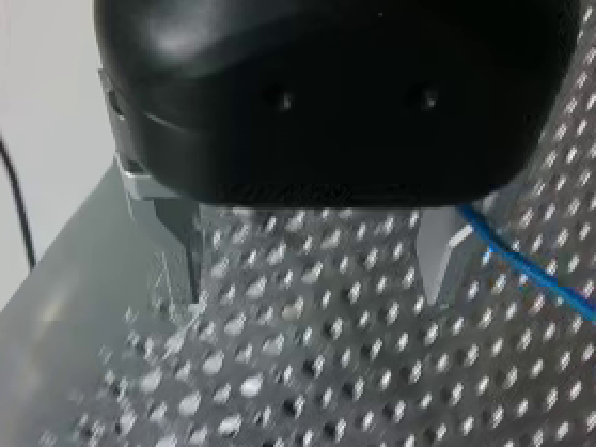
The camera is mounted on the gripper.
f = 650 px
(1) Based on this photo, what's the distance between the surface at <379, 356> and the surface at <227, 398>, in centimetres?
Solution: 7.2 centimetres.
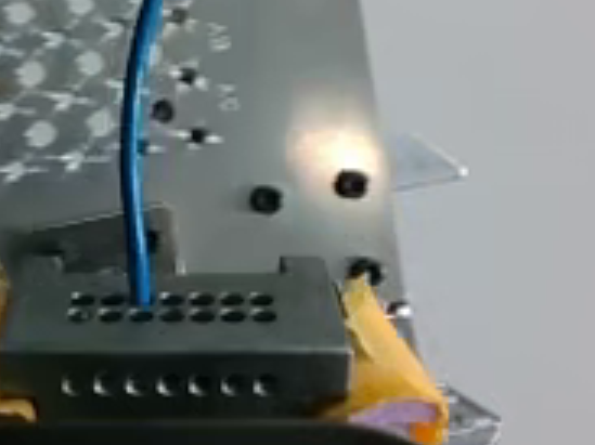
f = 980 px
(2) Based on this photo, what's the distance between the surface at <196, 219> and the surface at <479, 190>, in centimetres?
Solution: 10.8 centimetres.
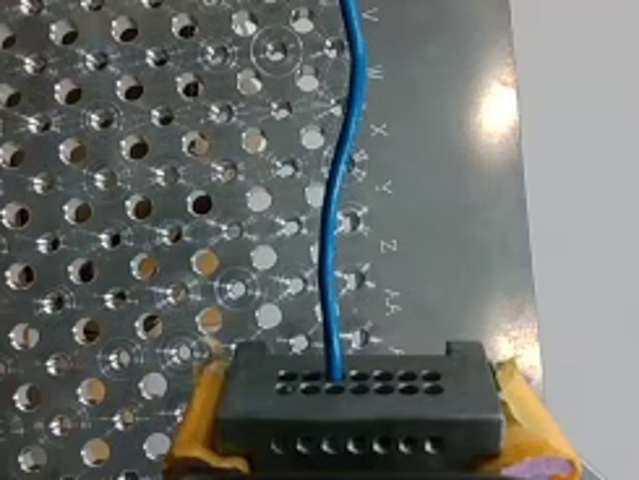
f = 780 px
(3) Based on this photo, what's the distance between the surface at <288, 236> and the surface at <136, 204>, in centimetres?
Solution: 5.2 centimetres.
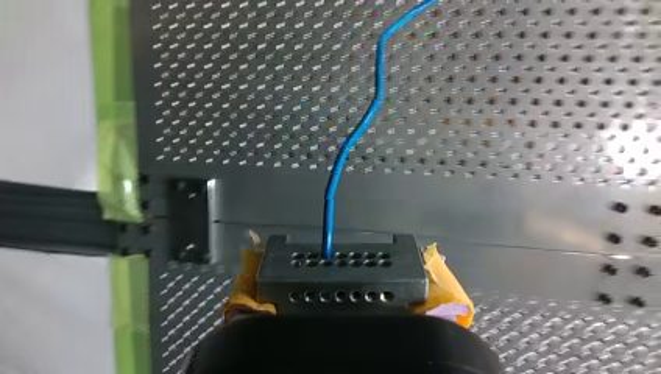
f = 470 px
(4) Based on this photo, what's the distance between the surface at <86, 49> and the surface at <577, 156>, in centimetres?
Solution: 52.8 centimetres.
